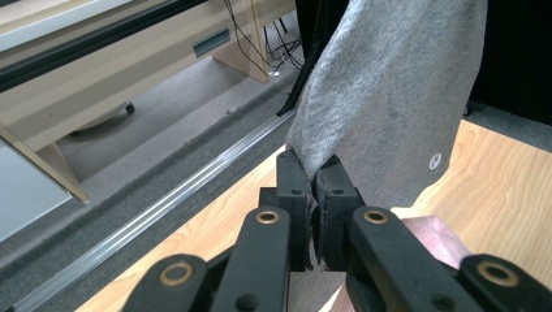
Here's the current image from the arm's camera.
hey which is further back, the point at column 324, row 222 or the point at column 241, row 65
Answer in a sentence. That would be the point at column 241, row 65.
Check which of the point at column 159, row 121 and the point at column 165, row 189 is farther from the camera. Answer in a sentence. The point at column 159, row 121 is further away.
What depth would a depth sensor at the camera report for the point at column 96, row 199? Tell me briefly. Around 1.27 m.
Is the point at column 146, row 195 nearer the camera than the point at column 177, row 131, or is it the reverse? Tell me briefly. the point at column 146, row 195
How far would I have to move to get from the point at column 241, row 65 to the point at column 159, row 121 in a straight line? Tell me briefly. Approximately 0.60 m.
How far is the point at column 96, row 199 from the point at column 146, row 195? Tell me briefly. Around 0.24 m, point to point.
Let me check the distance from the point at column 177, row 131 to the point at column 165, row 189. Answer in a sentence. That's roughly 0.37 m.
